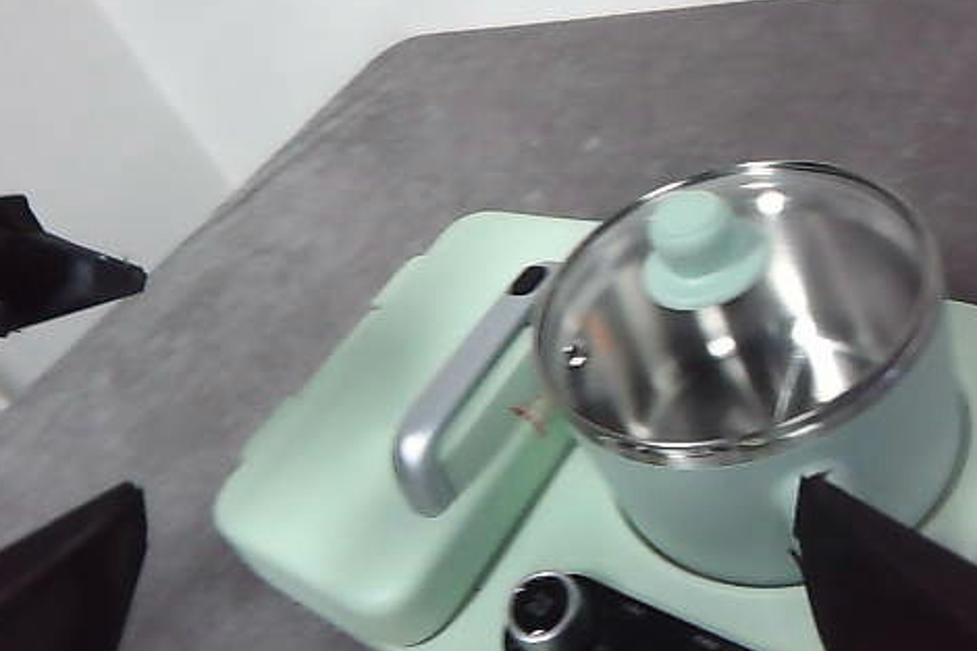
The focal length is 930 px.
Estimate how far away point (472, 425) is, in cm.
44.2
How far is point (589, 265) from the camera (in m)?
0.416
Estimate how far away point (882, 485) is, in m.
0.337
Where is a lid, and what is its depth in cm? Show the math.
Pixel: (751, 304)
Edge pixels: (552, 394), (921, 227)
Size in the image = sqrt((921 - 552)^2 + (394 - 227)^2) = 405 px
Real size: about 15.2 cm
Depth = focal length * real size / size in the image = 930 * 15.2 / 405 = 34.9 cm
